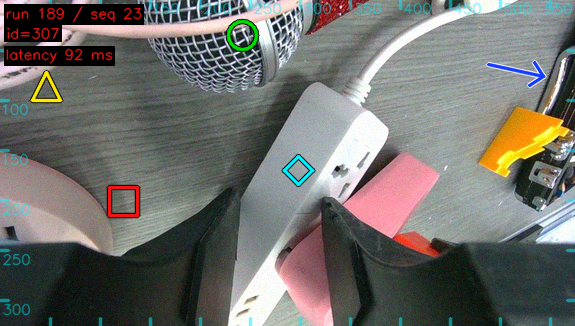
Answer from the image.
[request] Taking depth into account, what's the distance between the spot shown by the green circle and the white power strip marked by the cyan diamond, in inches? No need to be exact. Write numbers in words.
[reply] Three inches
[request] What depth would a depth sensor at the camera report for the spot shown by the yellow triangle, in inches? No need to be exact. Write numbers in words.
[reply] Four inches
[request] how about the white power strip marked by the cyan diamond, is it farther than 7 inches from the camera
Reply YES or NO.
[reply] NO
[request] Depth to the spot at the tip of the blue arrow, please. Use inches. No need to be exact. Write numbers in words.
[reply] Eleven inches
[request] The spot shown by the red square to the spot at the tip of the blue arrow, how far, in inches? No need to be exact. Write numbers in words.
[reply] Fourteen inches
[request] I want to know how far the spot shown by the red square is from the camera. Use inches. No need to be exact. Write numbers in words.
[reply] Five inches
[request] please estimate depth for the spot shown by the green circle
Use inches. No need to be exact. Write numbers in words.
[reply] Three inches
